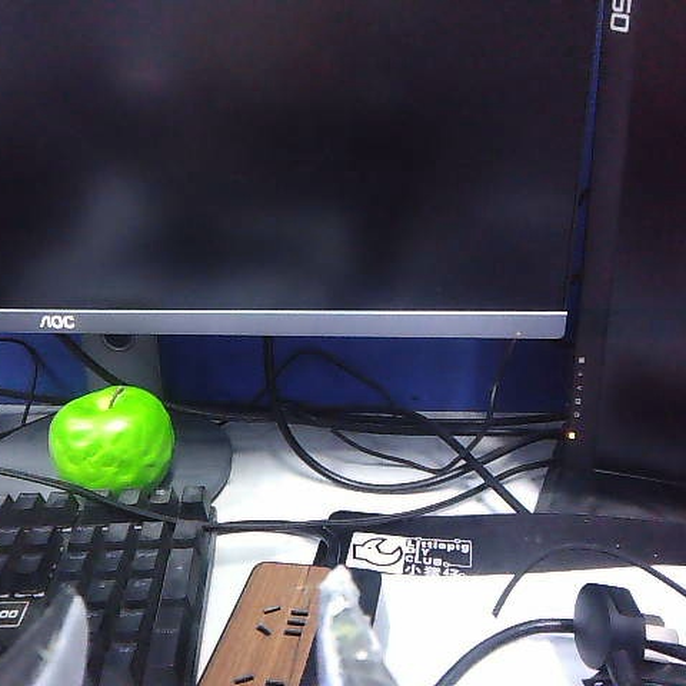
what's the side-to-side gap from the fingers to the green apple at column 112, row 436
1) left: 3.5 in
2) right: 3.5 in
1)
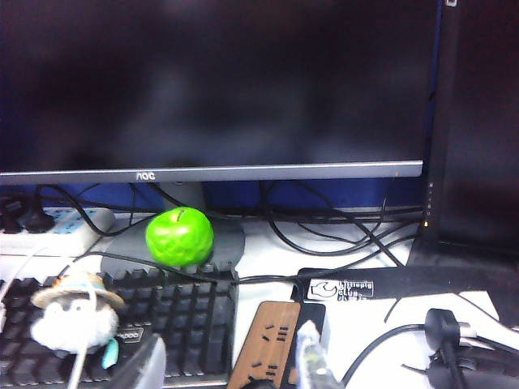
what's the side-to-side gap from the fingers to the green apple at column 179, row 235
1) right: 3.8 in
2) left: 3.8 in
2)
